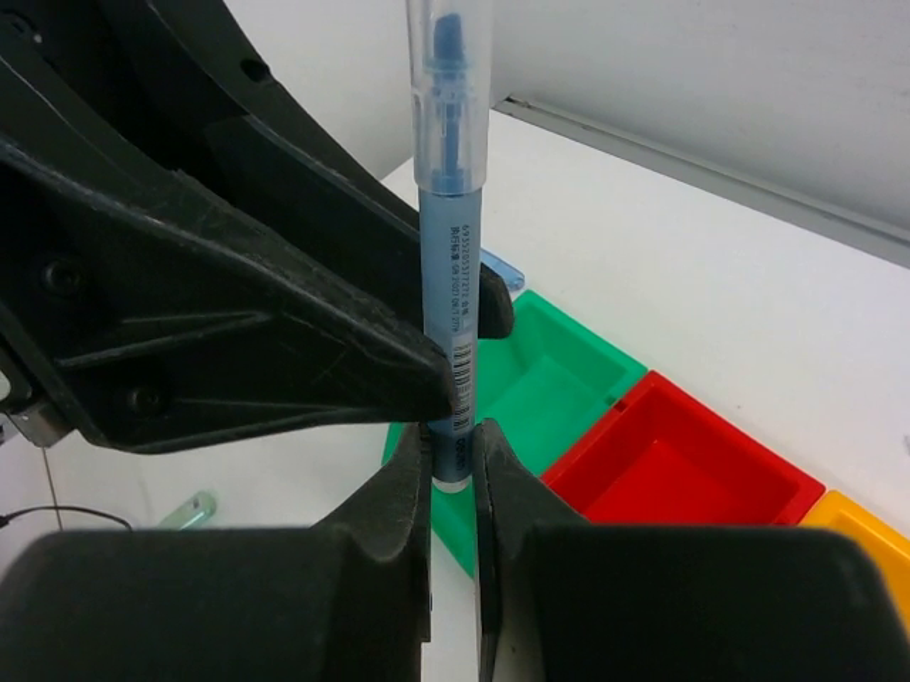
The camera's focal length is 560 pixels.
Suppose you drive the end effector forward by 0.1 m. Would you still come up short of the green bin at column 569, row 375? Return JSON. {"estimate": true}
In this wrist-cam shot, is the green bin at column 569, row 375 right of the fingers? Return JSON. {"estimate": true}
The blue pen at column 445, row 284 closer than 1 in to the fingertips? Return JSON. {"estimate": false}
